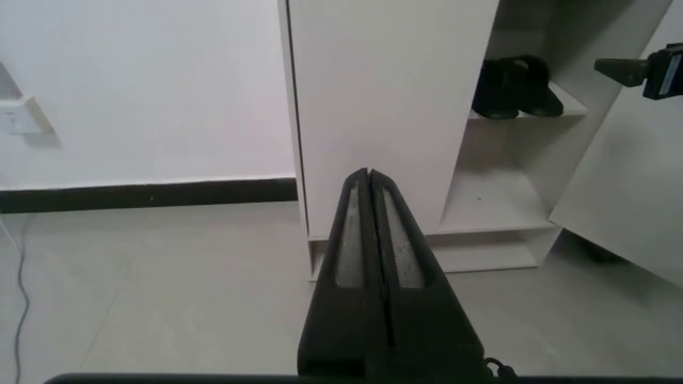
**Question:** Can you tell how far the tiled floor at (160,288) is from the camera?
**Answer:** 67.3 centimeters

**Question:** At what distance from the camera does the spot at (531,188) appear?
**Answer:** 68.4 centimeters

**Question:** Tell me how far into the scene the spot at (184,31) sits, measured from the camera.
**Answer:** 59.3 centimeters

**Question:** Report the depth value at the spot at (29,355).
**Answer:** 58.4 centimeters

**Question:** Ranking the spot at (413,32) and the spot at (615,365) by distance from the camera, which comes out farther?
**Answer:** the spot at (615,365)

